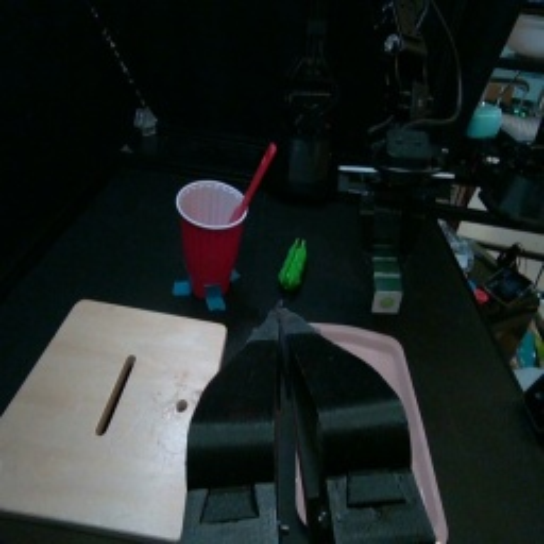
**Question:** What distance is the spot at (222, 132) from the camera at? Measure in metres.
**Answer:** 0.778 metres

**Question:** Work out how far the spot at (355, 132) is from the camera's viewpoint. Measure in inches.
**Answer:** 29.6 inches

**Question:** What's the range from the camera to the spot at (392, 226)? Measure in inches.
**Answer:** 15.0 inches

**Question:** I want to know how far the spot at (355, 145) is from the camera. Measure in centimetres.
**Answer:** 76.4 centimetres

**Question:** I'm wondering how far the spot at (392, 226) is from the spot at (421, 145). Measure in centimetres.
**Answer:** 7.2 centimetres

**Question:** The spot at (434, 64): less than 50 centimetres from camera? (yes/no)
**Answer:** No

